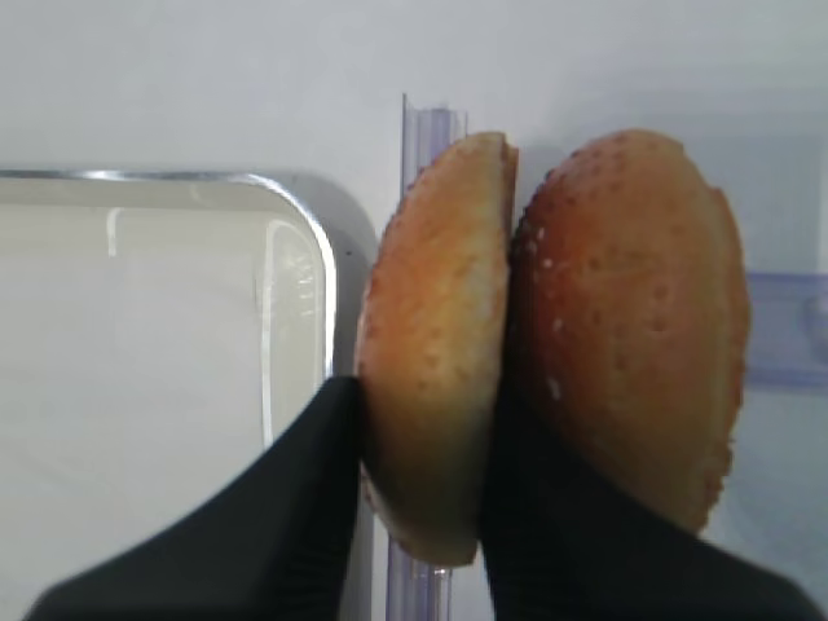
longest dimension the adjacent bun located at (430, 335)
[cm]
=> 7.9 centimeters
